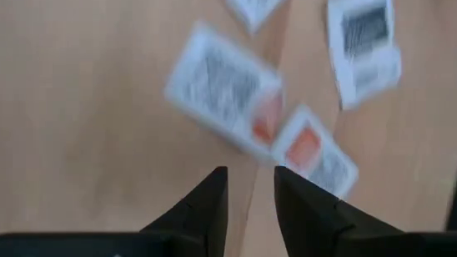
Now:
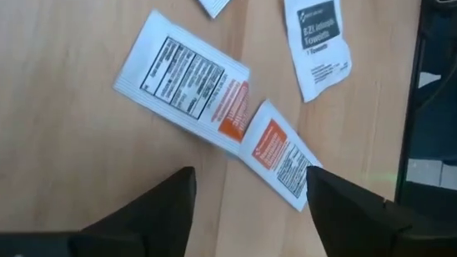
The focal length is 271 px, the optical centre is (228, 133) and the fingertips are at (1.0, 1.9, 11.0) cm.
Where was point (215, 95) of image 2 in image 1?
[248, 102]
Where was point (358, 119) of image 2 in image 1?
[407, 124]
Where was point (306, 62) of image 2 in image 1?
[348, 67]
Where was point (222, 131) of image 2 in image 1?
[254, 133]
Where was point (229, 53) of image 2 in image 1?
[266, 61]
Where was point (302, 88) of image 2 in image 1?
[341, 93]
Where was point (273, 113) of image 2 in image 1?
[307, 118]
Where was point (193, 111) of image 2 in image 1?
[227, 115]
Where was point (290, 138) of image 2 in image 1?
[324, 143]
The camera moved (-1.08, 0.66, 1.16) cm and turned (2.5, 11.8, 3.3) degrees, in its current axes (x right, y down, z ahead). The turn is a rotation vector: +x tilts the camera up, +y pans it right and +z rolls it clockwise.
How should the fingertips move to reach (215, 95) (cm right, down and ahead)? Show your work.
Match in image 1: (248, 102)
Lens distortion: small
Without the rotation = (248, 102) rotated by (-2.5, -11.8, -3.3) degrees = (191, 114)
Disparity in x = 191 - 215 = -24 px
Pixels from centre = 191 - 228 = -37 px
Depth = (focal length * move right - pixels from centre * move ahead) / disparity = (271 * (-1.08) - (-37) * 1.16) / (-24) = (-292.68 - (-42.92)) / (-24) = -249.76 / (-24) = 10.4 cm
Right of the camera = (x - centre x) * depth / focal length = (215 - 228) * 10.4 / 271 = -0.5 cm
Down from the camera = (y - centre y) * depth / focal length = (95 - 133) * 10.4 / 271 = -1.5 cm
From the fingertips = (right, down, depth) - fingertips = (-0.5, -1.5, 10.4) - (1.0, 1.9, 11.0) = (-1.5, -3.4, -0.6) cm
Would the fingertips close on that exact spot? no
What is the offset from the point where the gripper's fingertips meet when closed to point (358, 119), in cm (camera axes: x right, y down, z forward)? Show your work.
Match in image 1: (407, 124)
Lens distortion: small
Without the rotation = (407, 124) rotated by (-2.5, -11.8, -3.3) degrees = (335, 128)
Disparity in x = 335 - 358 = -23 px
Pixels from centre = 335 - 228 = 107 px
Depth = (focal length * move right - pixels from centre * move ahead) / disparity = (271 * (-1.08) - 107 * 1.16) / (-23) = (-292.68 - 124.12) / (-23) = -416.8 / (-23) = 18.1 cm
Right of the camera = (x - centre x) * depth / focal length = (358 - 228) * 18.1 / 271 = 8.7 cm
Down from the camera = (y - centre y) * depth / focal length = (119 - 133) * 18.1 / 271 = -0.9 cm
From the fingertips = (right, down, depth) - fingertips = (8.7, -0.9, 18.1) - (1.0, 1.9, 11.0) = (7.7, -2.8, 7.1) cm
Would the fingertips close on that exact spot? no
